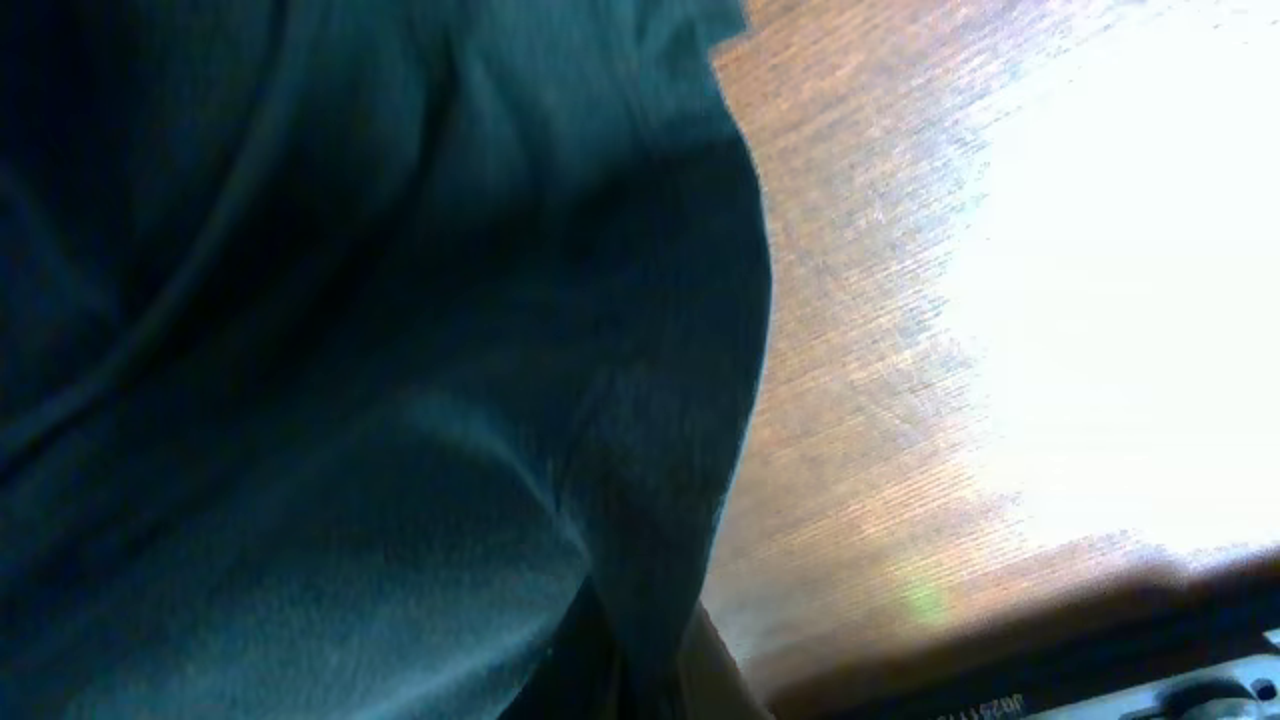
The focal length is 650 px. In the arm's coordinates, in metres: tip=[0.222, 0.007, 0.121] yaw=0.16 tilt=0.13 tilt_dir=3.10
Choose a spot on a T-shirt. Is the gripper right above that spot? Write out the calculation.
T-shirt: pixel (385, 271)
Spot straight below the gripper: (688, 309)
Error right in the picture ≈ -0.098 m
Error up in the picture ≈ 0.012 m
Picture right, in the arm's axes = (cos(yaw), sin(yaw)) = (cos(0.16), sin(0.16)) = (0.987, 0.159)
Picture up, in the arm's axes = (-sin(yaw), cos(yaw)) = (-0.159, 0.987)
Move = error right × picture right + error up × picture up = -0.098 × (0.987, 0.159) + 0.012 × (-0.159, 0.987) = (-0.099, -0.004) m
New position = tip + move = (0.222, 0.007) + (-0.099, -0.004) = (0.123, 0.003) m
Distance to move = √((-0.099)² + (-0.004)²) = 0.099 m
Lined up (within 0.02 m)? 0.099 ≥ 0.02, so no
